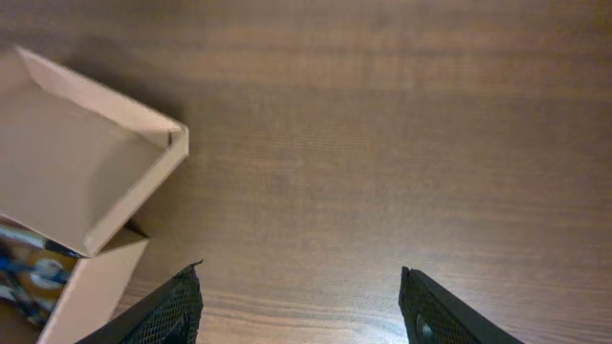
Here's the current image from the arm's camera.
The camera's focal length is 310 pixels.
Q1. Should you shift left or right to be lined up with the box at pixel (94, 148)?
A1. left

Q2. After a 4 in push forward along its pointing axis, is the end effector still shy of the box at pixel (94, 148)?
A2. yes

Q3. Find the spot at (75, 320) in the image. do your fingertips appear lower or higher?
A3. higher

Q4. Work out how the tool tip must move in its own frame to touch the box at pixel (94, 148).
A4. 8.5 in to the left; 1.5 in down; 8.7 in forward

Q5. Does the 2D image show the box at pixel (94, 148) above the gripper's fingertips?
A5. yes

